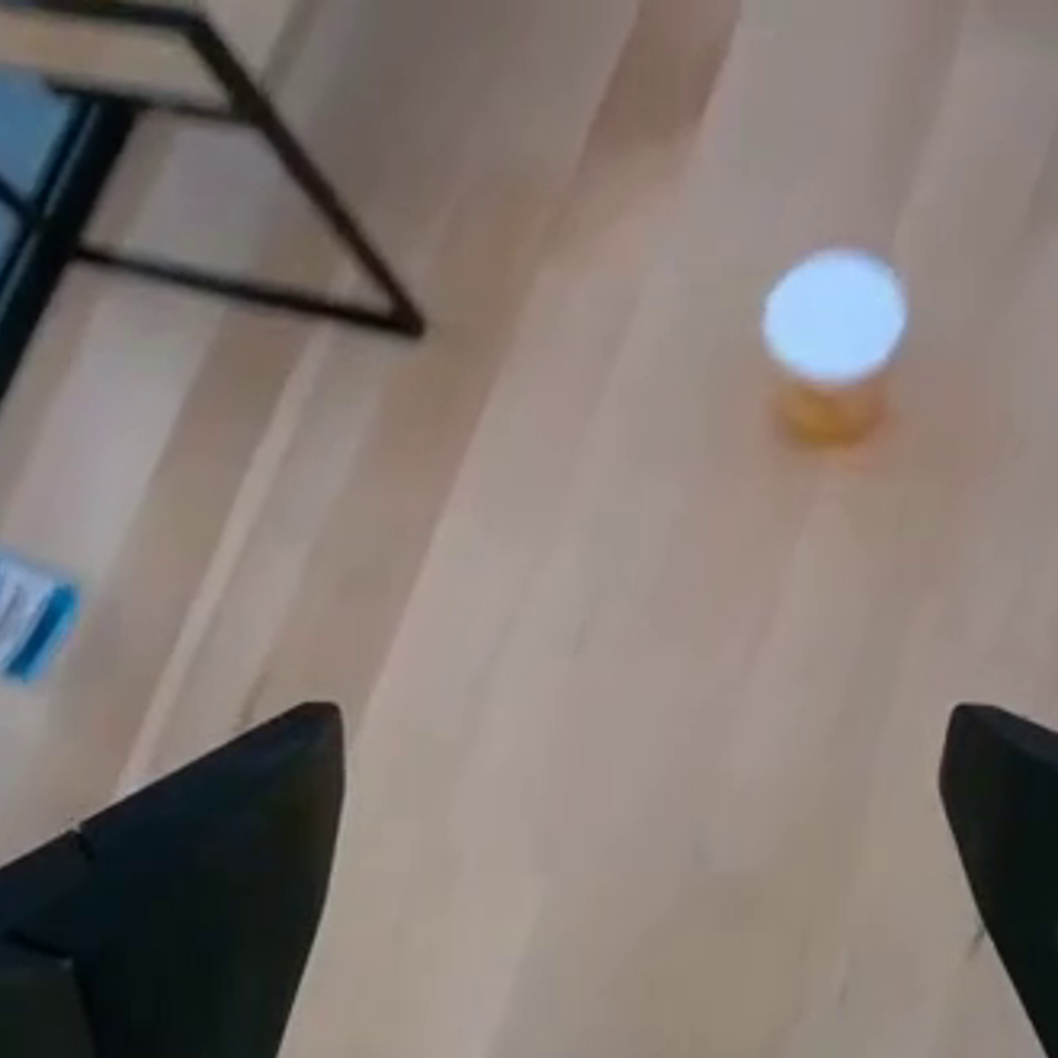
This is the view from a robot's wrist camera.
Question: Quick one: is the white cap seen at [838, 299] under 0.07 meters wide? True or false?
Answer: true

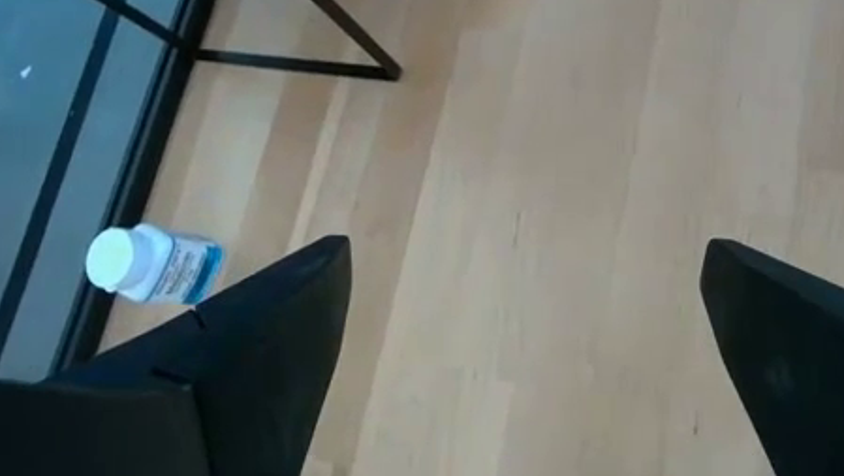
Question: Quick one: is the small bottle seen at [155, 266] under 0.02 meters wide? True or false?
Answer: false

